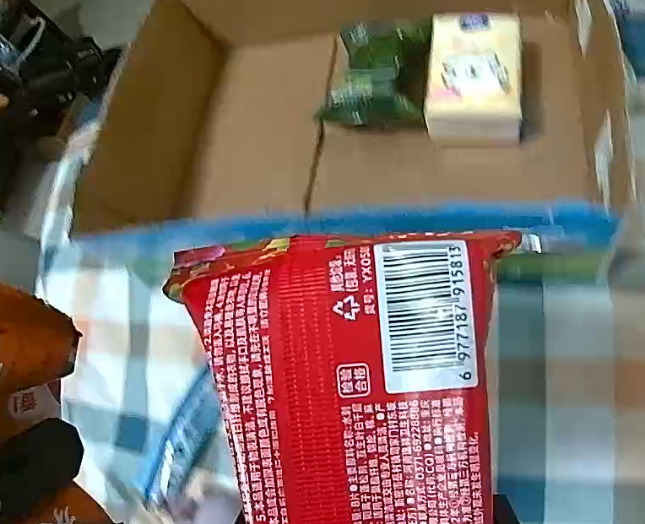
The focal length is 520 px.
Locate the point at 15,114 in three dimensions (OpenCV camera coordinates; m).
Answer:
(-1.007, -0.536, 1.463)

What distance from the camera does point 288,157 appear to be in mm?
400

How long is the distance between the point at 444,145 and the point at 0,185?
75.33 inches

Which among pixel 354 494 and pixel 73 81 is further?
pixel 73 81

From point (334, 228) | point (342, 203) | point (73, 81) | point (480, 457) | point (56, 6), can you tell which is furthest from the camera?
point (56, 6)

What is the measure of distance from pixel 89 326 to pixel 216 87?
0.783ft

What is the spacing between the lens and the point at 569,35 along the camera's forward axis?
356 millimetres

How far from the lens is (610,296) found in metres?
0.28

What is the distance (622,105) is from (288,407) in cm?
23.2

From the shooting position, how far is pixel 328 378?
9.0 centimetres

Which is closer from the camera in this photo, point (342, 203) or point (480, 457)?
point (480, 457)

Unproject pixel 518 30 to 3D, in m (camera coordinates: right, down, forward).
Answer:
(0.129, -0.169, 0.323)

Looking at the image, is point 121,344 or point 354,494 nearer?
point 354,494

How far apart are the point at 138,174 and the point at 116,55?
66.04 inches

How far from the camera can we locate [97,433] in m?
0.37

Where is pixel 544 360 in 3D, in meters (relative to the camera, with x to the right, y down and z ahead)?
(0.130, 0.055, 0.284)

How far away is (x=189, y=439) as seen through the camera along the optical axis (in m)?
0.33

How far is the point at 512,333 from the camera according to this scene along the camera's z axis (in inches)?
11.66

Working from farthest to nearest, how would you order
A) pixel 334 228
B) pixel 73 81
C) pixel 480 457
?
pixel 73 81, pixel 334 228, pixel 480 457

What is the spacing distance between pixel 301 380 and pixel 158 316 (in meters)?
0.32

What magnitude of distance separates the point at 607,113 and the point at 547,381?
0.16 metres

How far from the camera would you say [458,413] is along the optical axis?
0.09 meters

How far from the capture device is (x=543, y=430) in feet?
0.88
